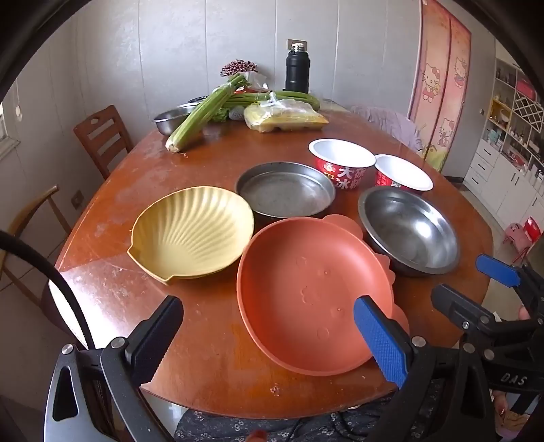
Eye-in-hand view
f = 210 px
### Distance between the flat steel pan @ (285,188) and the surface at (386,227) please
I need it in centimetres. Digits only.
15.6

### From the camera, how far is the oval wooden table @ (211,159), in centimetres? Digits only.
38.4

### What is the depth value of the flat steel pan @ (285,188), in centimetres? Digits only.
30.6

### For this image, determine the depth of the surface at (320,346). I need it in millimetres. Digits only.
150

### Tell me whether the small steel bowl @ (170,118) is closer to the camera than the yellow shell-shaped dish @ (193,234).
No

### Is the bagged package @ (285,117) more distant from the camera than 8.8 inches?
Yes

